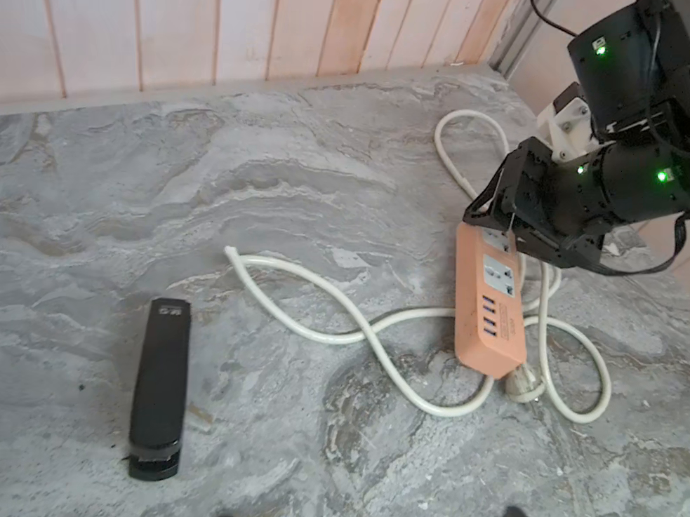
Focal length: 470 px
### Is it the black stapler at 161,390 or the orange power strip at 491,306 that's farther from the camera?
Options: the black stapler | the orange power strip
the orange power strip

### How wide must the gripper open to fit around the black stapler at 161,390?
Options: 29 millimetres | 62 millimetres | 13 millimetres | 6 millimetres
29 millimetres

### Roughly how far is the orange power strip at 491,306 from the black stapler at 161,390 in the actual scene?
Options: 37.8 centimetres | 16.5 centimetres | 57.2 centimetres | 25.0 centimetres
25.0 centimetres

